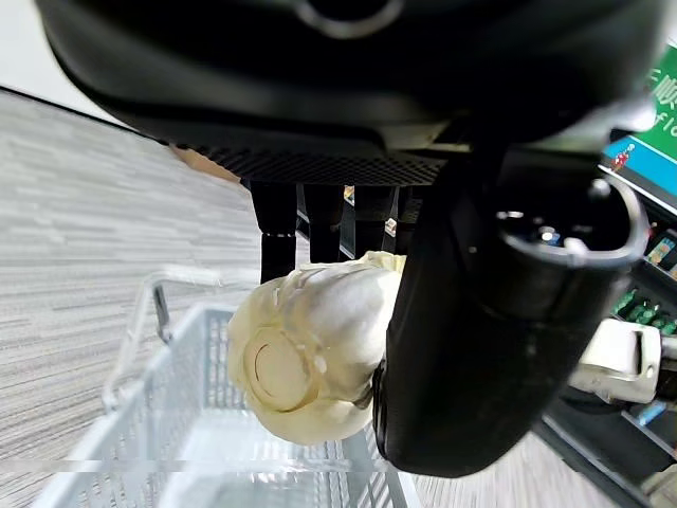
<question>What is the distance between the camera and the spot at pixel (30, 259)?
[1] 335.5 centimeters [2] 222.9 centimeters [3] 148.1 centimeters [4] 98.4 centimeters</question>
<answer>[4] 98.4 centimeters</answer>
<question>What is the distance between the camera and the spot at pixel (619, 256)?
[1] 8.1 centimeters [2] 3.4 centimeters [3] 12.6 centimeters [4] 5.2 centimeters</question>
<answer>[4] 5.2 centimeters</answer>
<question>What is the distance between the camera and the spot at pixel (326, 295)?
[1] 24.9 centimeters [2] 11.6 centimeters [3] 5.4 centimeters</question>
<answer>[2] 11.6 centimeters</answer>
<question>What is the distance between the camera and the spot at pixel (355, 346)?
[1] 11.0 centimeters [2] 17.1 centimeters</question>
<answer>[1] 11.0 centimeters</answer>
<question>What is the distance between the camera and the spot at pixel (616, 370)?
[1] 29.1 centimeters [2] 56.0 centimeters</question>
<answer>[1] 29.1 centimeters</answer>
